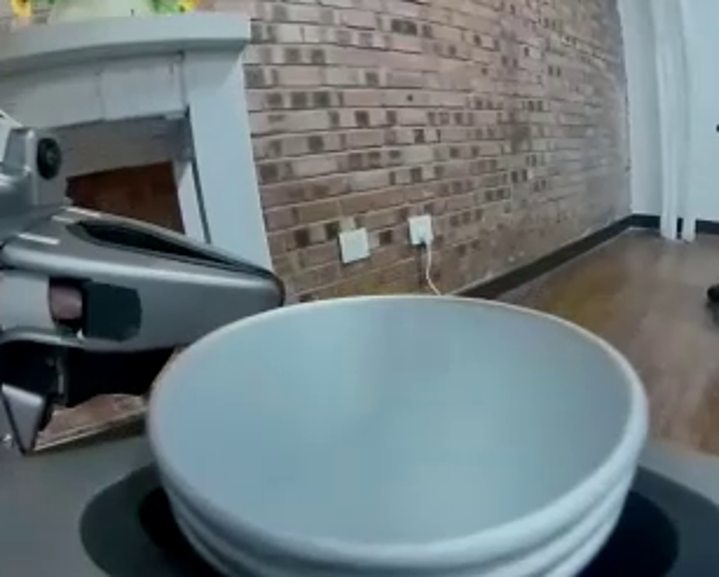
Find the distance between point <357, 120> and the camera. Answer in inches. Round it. approximately 35 inches
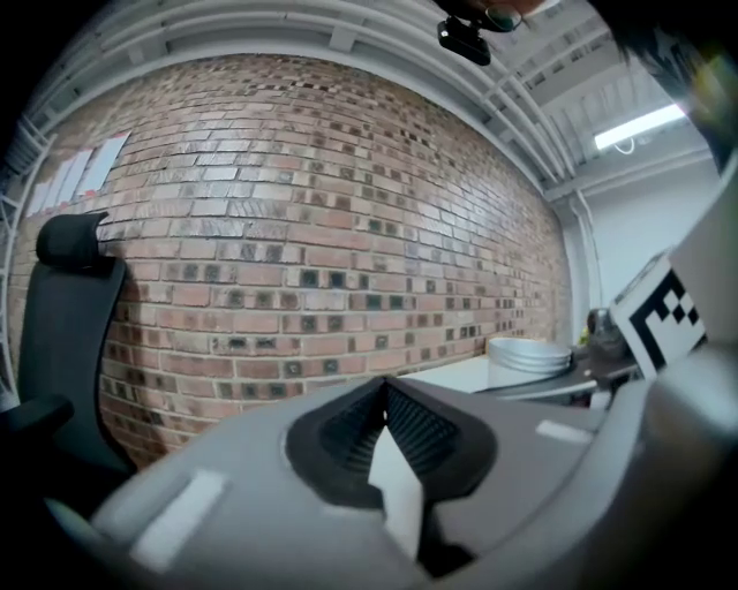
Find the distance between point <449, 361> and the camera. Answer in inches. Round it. approximately 23 inches
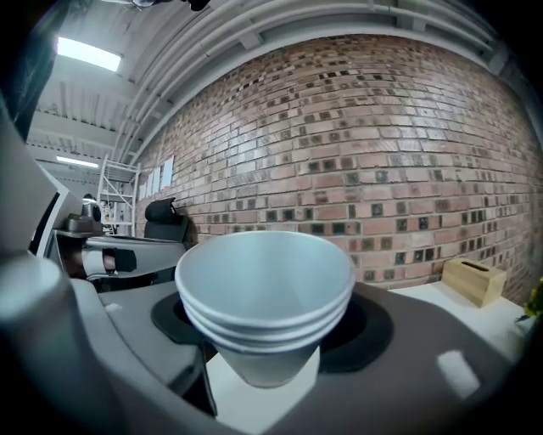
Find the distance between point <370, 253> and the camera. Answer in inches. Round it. approximately 14 inches
